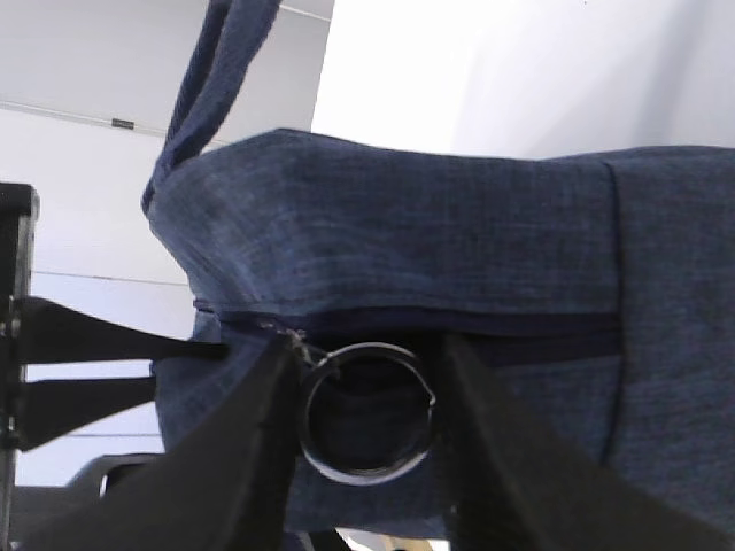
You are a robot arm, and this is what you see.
measured depth of the point at (498, 41): 358 millimeters
spatial distance the lunch bag at (459, 230) to the point at (498, 41): 268 millimeters
distance from the point at (301, 303) to the point at (257, 474): 55 millimeters
the lunch bag at (459, 230) depth value: 131 millimeters
estimated depth of the point at (257, 474): 71 millimeters
measured depth of the point at (530, 268): 136 millimeters
farther of the point at (419, 529) and the point at (95, 208): The point at (95, 208)
